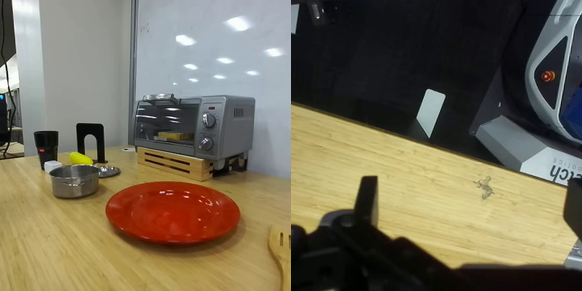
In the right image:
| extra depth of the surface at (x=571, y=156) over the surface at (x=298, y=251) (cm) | 94.4 |
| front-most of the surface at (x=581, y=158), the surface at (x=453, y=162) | surface at (x=453, y=162) |
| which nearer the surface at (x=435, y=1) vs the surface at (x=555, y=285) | surface at (x=555, y=285) |
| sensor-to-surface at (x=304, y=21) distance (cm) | 115.6 |
